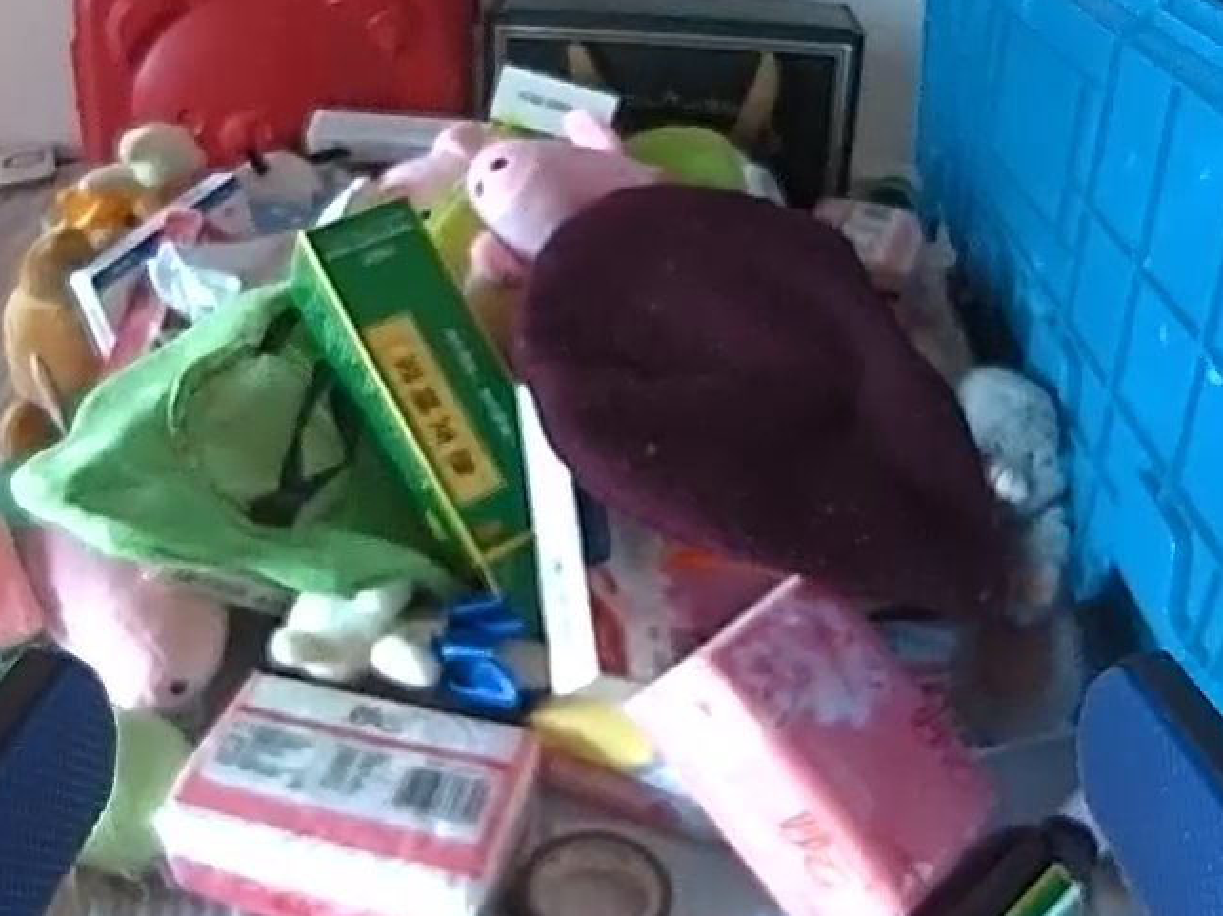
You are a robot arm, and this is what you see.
Q1. Can you confirm whether the dark purple hat is wider than 31 cm?
A1. no

Q2. With respect to the dark purple hat, is the green box @ column 414, row 389 on the right or the left as seen in the photo?
A2. left

